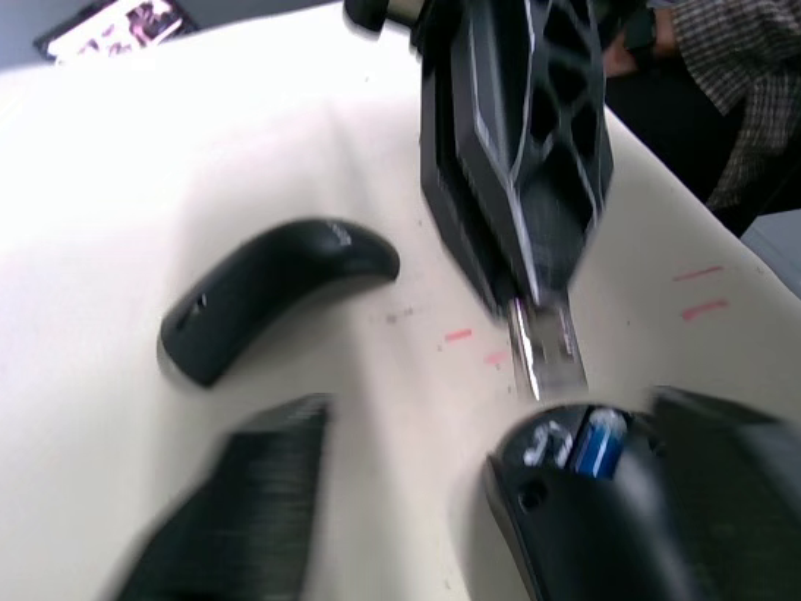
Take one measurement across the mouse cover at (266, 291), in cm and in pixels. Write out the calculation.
Physical span ≈ 10.8 cm
Opposite edges: (164, 351), (371, 231)
Span in pixels = √((371 - 164)² + (351 - 231)²) = 239 px
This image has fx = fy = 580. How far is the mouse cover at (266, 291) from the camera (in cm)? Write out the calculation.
Depth = focal length · physical span / span in pixels = 580 · 10.8 / 239 = 26.2 cm
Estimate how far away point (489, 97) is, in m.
0.096
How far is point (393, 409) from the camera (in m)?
0.225
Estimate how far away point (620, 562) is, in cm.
15.2
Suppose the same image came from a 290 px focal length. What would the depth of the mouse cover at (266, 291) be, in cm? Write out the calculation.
Depth = focal length · physical span / span in pixels = 290 · 10.8 / 239 = 13.1 cm
